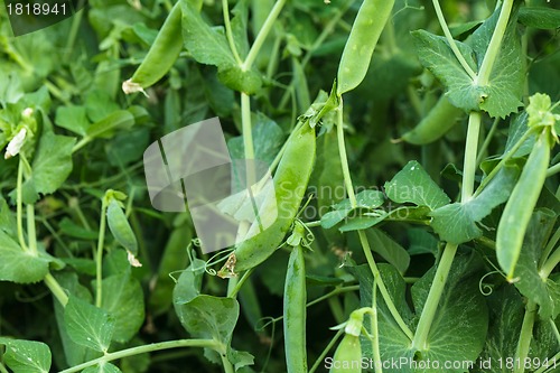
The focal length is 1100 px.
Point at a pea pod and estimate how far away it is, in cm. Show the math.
Pixel: (283, 203)
Endpoints: (231, 276), (314, 129)
Size in pixels = √((314 − 231)² + (276 − 129)²) = 169 px
Physical size ≈ 8.3 cm
Depth = focal length × physical size / size in pixels = 1100 × 8.3 / 169 = 54.0 cm
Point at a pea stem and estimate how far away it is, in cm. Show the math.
Pixel: (361, 232)
Endpoints: (338, 98), (410, 337)
Size in pixels = √((410 − 338)² + (337 − 98)²) = 250 px
Physical size ≈ 12.1 cm
Depth = focal length × physical size / size in pixels = 1100 × 12.1 / 250 = 53.2 cm
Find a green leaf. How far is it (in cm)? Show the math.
Pixel: (455, 315)
Endpoints: (449, 371), (460, 255)
Size in pixels = √((460 − 449)² + (371 − 255)²) = 117 px
Physical size ≈ 5.7 cm
Depth = focal length × physical size / size in pixels = 1100 × 5.7 / 117 = 53.6 cm
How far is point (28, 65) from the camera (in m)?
0.740
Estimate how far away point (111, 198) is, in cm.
60.8
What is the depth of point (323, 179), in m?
0.621
